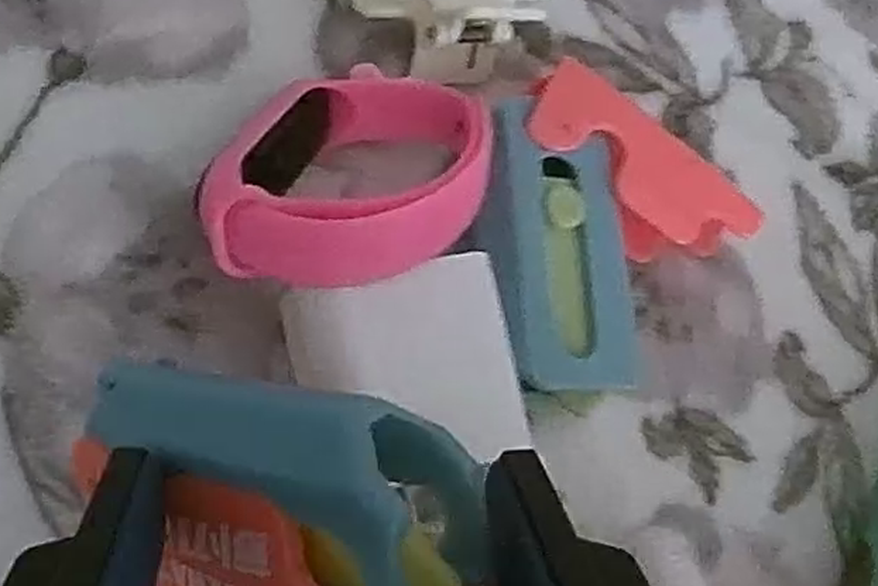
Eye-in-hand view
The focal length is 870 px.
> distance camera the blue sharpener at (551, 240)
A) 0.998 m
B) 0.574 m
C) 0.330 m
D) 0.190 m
D
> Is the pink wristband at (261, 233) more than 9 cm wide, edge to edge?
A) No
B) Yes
A
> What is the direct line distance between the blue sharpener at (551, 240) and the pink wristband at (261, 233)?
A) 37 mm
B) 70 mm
B
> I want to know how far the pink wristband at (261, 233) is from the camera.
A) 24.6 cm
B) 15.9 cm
B
